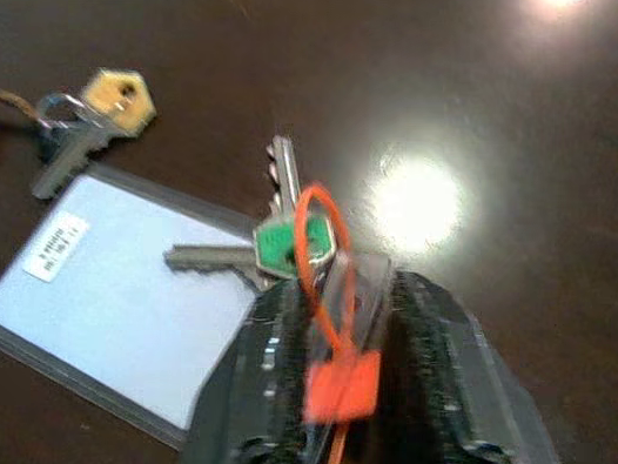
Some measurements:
Question: Is there a tan-headed key in view? Return a boolean.
Answer: true

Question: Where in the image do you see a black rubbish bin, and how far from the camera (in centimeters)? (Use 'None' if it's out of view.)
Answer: None

Question: Do you have the laminated white card in sight? Return a boolean.
Answer: true

